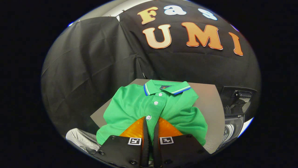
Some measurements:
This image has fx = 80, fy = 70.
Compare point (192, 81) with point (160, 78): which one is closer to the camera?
Point (192, 81).
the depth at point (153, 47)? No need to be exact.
822 millimeters.
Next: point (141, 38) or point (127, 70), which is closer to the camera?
Point (141, 38).
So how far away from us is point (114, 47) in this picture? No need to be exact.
765 millimeters.
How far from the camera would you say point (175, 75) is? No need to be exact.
913 millimeters.
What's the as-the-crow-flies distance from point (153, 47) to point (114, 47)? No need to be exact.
494 millimeters.
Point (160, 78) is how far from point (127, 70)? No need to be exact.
483 millimeters.
